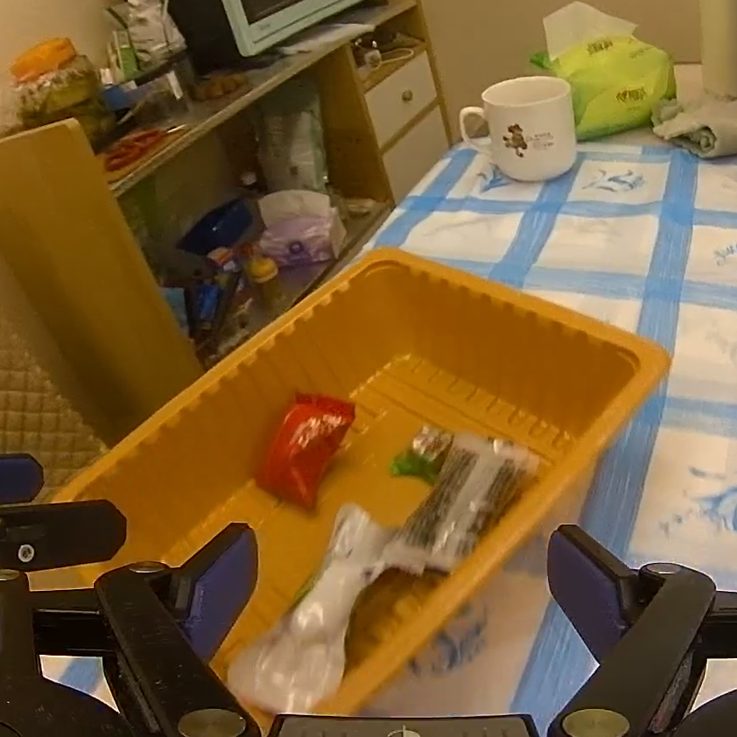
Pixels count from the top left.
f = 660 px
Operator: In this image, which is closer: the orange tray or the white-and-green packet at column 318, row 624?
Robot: the white-and-green packet
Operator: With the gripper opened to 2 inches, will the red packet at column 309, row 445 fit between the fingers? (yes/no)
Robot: yes
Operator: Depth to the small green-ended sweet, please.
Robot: 14 inches
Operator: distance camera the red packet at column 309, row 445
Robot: 14 inches
